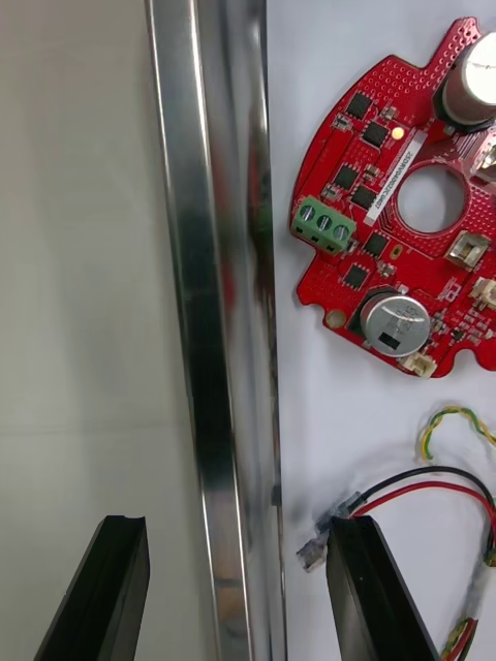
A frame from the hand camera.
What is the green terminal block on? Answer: The green terminal block is on the red circuit board.
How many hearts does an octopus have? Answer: An octopus has three hearts.
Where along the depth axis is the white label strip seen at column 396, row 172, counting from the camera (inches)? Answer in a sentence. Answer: The camera is 4 inches from the white label strip seen at column 396, row 172.
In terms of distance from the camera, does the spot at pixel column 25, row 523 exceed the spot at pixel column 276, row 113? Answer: yes
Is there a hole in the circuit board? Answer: Yes, the board has a large round hole in it.
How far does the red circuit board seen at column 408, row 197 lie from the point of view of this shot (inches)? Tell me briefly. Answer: Looks like 5 inches.
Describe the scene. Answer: A shiny metal bar runs down the middle of the view, with a plain greyish surface to its left. On the white surface to its right are a red circuit board and some coloured wires. Two dark gripper fingers reach in from the bottom edge.
